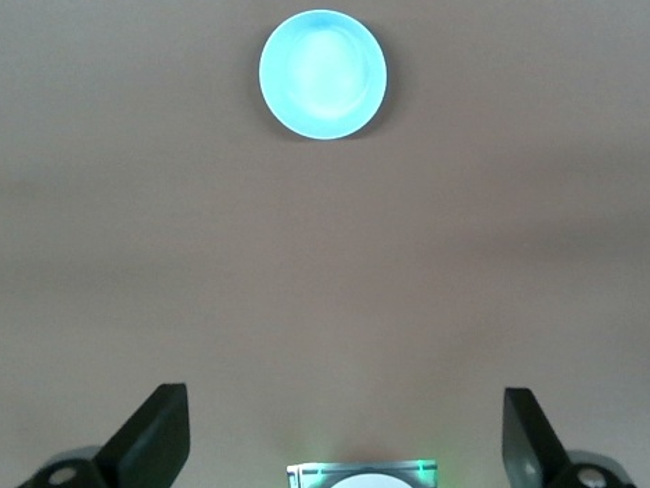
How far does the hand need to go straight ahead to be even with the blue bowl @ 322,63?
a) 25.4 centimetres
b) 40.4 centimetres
b
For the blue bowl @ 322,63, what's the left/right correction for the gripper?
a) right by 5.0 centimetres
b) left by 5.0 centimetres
b
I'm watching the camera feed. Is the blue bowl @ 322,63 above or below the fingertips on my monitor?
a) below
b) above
b
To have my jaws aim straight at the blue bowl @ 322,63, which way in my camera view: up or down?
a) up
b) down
a
